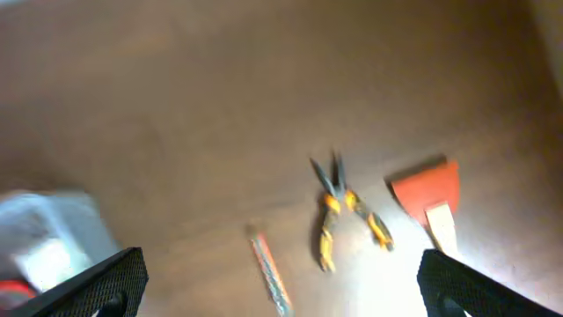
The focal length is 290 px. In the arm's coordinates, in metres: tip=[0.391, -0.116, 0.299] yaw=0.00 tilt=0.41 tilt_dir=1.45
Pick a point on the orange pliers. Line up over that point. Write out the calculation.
Orange pliers: at (339, 195)
Where the gripper would land: (268, 177)
Error right in the image ≈ 0.098 m
Error up in the image ≈ -0.022 m
Image right, in the arm's axes = (cos(yaw), sin(yaw)) = (cos(0.00), sin(0.00)) = (1.000, 0.000)
Image up, in the arm's axes = (-sin(yaw), cos(yaw)) = (0.000, 1.000)
Move = error right × image right + error up × image up = 0.098 × (1.000, 0.000) + (-0.022) × (0.000, 1.000) = (0.098, -0.022) m
Goal = tip + move = (0.391, -0.116) + (0.098, -0.022) = (0.489, -0.138) m
Distance to move = √(0.098² + (-0.022)²) = 0.100 m
Lined up before the move (within 0.02 m)? 0.100 ≥ 0.02, so no
